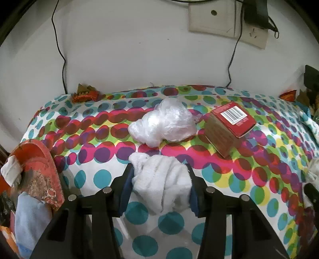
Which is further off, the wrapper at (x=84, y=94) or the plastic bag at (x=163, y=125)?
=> The wrapper.
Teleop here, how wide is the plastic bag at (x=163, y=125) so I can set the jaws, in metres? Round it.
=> 0.06 m.
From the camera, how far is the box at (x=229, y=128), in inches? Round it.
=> 4 in.
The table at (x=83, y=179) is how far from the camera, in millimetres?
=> 125 mm.
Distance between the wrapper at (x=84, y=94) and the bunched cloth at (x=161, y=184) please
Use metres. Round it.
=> 0.25 m.
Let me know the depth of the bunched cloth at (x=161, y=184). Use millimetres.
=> 88 mm.
